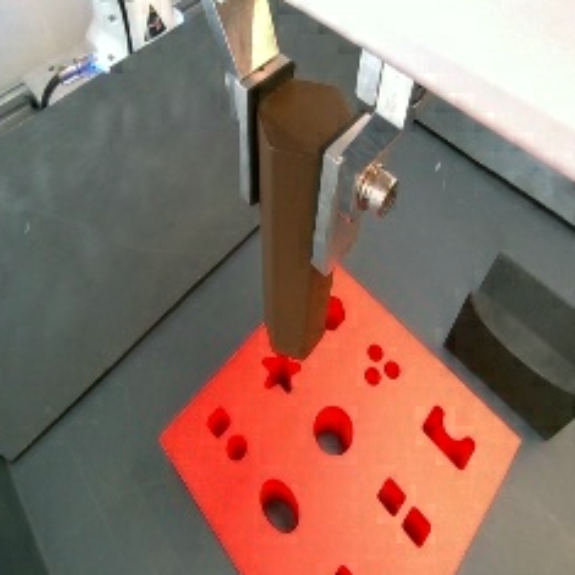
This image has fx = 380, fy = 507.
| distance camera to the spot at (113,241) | 16.3 inches |
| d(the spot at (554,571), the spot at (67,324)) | 19.3 inches |
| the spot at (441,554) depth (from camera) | 11.8 inches |
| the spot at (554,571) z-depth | 13.4 inches |
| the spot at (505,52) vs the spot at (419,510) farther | The spot at (419,510) |
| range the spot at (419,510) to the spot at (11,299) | 15.8 inches |
